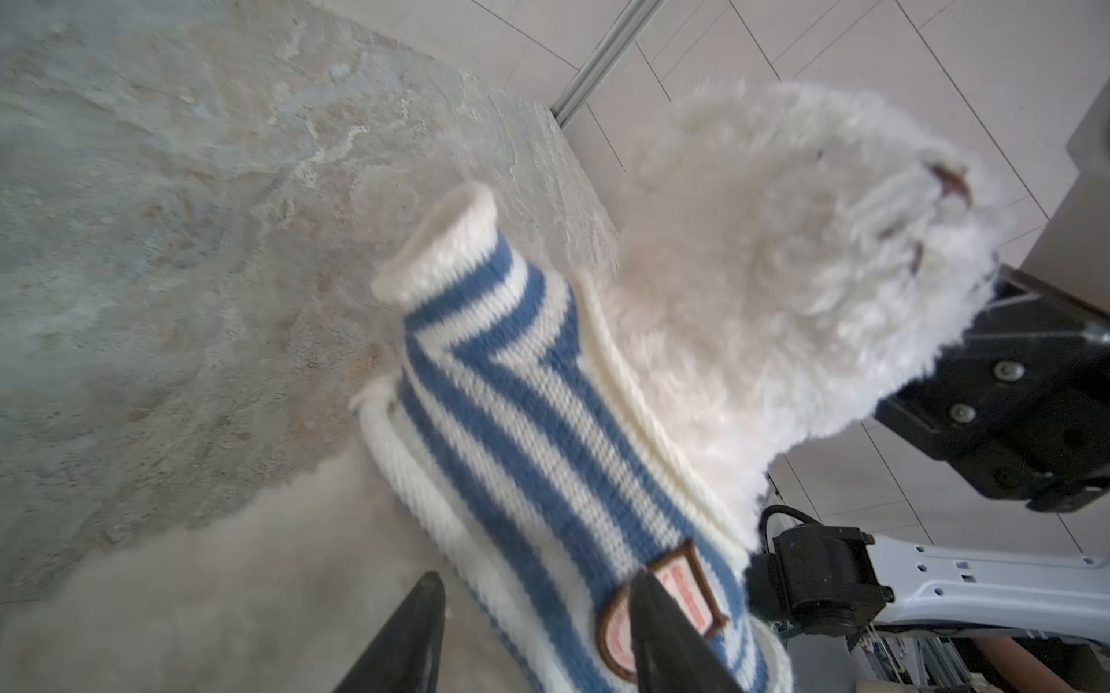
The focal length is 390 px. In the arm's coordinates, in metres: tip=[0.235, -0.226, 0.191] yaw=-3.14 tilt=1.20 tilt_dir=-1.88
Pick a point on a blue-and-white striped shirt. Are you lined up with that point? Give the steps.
Blue-and-white striped shirt: at (498, 391)
Where the gripper would land if lowered vertically: (320, 639)
Error right in the image: about -0.020 m, after correcting for the viewing angle (in raw pixels, the point is right of the landing spot)
Error up in the image: about 0.041 m
Image right, in the arm's axes = (cos(yaw), sin(yaw)) = (cos(-3.14), sin(-3.14)) = (-1.000, -0.002)
Image up, in the arm's axes = (-sin(yaw), cos(yaw)) = (0.002, -1.000)
Move = error right * image right + error up * image up = -0.020 * (-1.000, -0.002) + 0.041 * (0.002, -1.000) = (0.020, -0.041) m
Goal = tip + move = (0.235, -0.226) + (0.020, -0.041) = (0.255, -0.267) m
Distance to move = sqrt(0.020^2 + (-0.041)^2) = 0.046 m
Lined up (within 0.02 m)? 0.046 >= 0.02, so no
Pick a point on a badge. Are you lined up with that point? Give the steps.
Badge: at (688, 585)
Where the gripper would land if lowered vertically: (320, 639)
Error right in the image: about 0.038 m
Error up in the image: about 0.003 m
Image right, in the arm's axes = (cos(yaw), sin(yaw)) = (cos(-3.14), sin(-3.14)) = (-1.000, -0.002)
Image up, in the arm's axes = (-sin(yaw), cos(yaw)) = (0.002, -1.000)
Move = error right * image right + error up * image up = 0.038 * (-1.000, -0.002) + 0.003 * (0.002, -1.000) = (-0.038, -0.003) m
Goal = tip + move = (0.235, -0.226) + (-0.038, -0.003) = (0.197, -0.229) m
Distance to move = sqrt((-0.038)^2 + (-0.003)^2) = 0.038 m
Lined up (within 0.02 m)? 0.038 >= 0.02, so no
